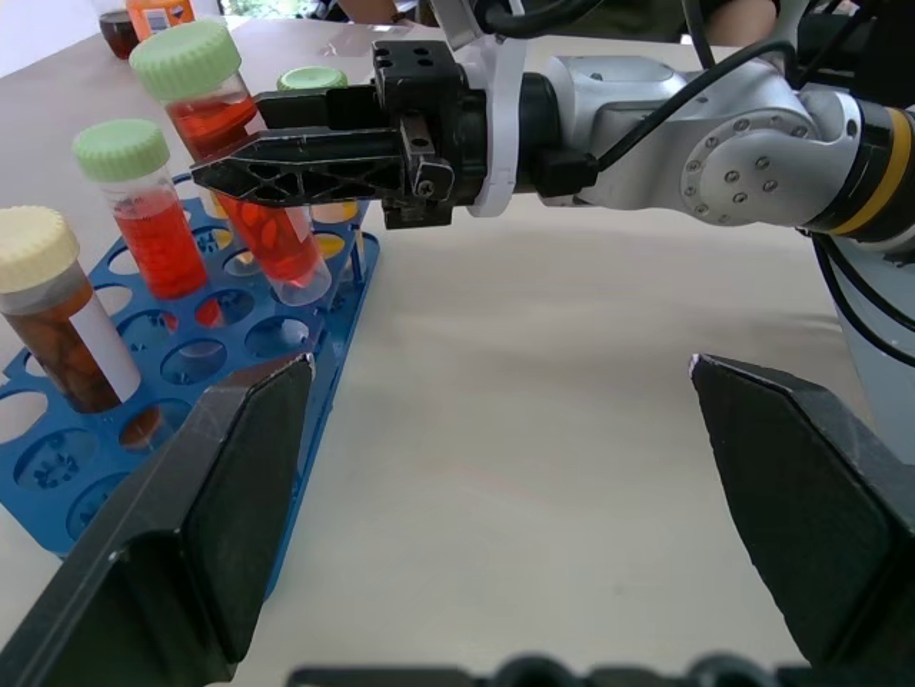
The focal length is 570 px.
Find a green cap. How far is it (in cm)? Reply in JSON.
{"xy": [182, 63], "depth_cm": 17.7}
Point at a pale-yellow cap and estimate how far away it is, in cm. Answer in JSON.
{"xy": [39, 246], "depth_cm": 18.0}
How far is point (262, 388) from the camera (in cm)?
7.9
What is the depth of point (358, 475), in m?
0.261
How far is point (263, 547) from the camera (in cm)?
7.8
